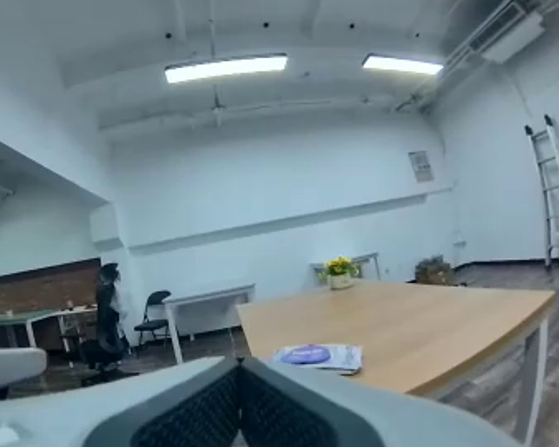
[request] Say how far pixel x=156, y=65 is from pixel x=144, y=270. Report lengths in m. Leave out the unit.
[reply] 2.56
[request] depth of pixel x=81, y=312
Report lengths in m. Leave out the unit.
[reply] 2.32
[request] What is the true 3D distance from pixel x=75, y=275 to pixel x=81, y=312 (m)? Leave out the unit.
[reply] 0.76
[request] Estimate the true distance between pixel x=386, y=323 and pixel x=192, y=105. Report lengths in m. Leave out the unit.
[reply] 3.33
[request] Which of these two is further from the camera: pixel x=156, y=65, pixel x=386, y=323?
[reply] pixel x=156, y=65
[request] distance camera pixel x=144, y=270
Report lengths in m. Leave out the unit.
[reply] 3.05
